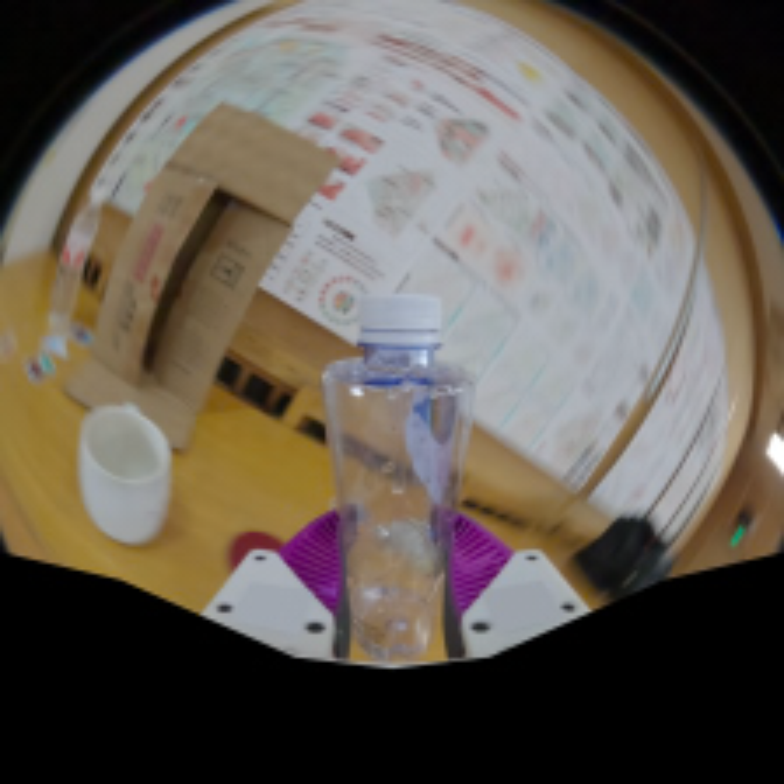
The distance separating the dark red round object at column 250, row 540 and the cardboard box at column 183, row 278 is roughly 35.1 cm.
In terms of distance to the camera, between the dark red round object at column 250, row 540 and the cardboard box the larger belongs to the cardboard box.
